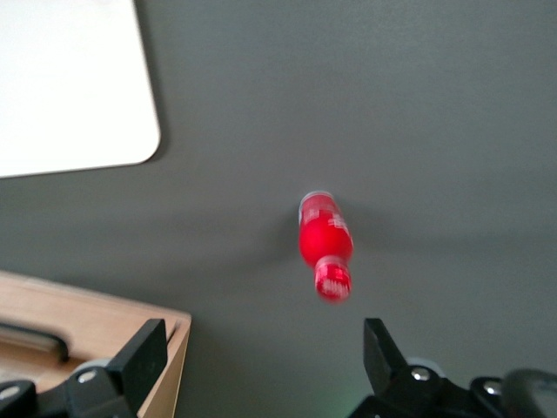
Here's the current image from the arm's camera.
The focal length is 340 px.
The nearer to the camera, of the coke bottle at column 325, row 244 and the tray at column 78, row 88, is the coke bottle.
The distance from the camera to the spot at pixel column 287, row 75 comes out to 374 millimeters.
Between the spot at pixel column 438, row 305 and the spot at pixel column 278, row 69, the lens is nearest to the spot at pixel column 278, row 69.
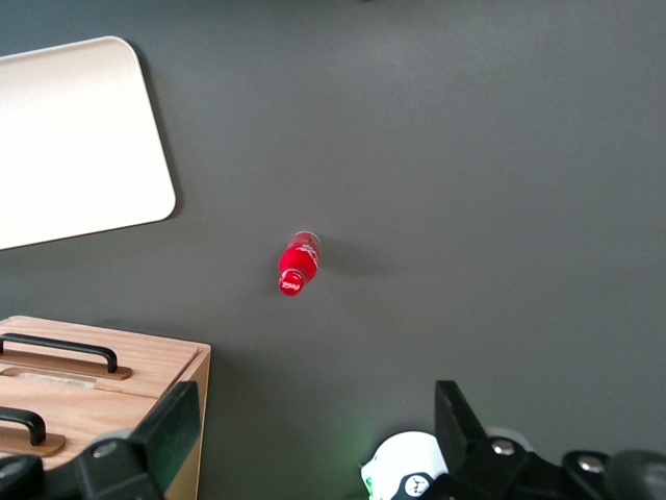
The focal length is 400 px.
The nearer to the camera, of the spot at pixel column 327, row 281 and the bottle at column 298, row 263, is the bottle at column 298, row 263.
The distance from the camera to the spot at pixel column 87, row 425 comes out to 454 millimeters.
